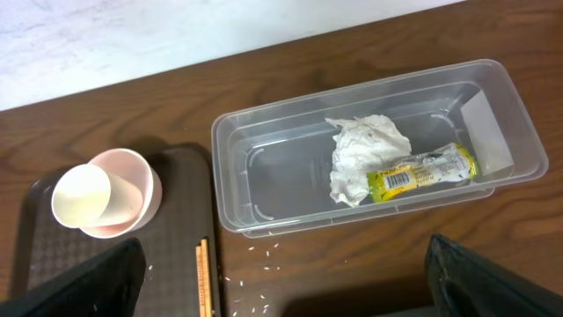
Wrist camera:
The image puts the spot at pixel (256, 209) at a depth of 39.0 cm.
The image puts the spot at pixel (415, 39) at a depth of 43.2 cm.
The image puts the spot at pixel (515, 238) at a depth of 33.7 cm.
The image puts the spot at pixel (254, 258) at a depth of 37.4 cm.
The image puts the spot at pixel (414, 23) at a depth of 44.1 cm.
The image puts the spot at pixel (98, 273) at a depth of 7.3 cm.
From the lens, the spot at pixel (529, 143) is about 27.1 cm away.
